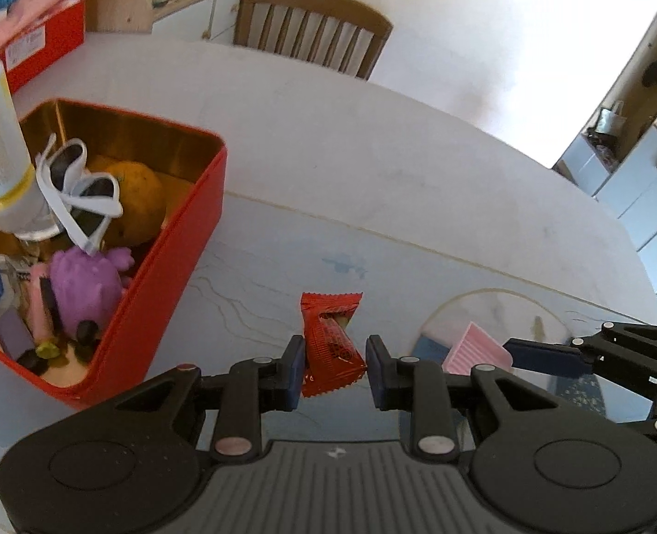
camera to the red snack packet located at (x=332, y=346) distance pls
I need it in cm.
Approximately 15.3 cm.

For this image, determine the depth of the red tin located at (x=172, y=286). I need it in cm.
Approximately 18.5 cm.

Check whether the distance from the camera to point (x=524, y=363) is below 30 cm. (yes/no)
Yes.

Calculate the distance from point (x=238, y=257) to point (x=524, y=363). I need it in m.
Approximately 0.199 m.

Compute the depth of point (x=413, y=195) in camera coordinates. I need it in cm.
Approximately 33.2 cm.

